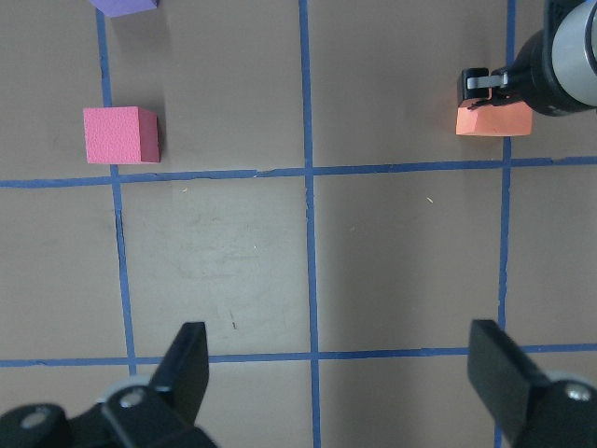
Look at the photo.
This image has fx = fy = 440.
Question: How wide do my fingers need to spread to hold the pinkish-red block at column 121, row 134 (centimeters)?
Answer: 7.8

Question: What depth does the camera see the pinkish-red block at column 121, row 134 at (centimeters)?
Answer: 47.0

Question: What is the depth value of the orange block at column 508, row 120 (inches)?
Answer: 18.2

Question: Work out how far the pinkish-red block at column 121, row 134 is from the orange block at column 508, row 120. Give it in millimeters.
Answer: 414

